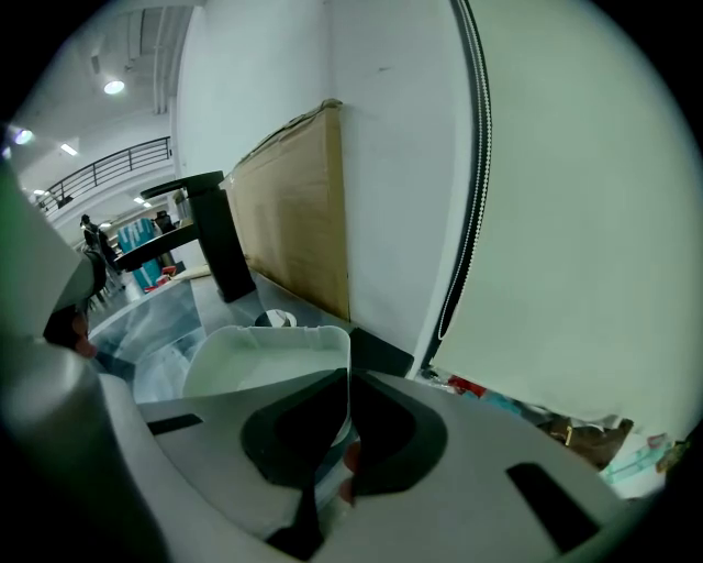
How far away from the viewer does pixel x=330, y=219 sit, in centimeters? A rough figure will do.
The distance between the lens and pixel x=330, y=219 is 15cm.

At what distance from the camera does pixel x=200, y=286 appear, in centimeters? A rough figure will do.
From where the picture was taken, pixel x=200, y=286 is about 26cm away.

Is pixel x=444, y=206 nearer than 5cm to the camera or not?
No.

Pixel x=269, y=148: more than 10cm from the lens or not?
Yes.

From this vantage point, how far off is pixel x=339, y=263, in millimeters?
Pixel x=339, y=263 lies at roughly 170mm from the camera.

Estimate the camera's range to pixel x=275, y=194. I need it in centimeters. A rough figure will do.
Measured from the camera, pixel x=275, y=194 is 19cm away.

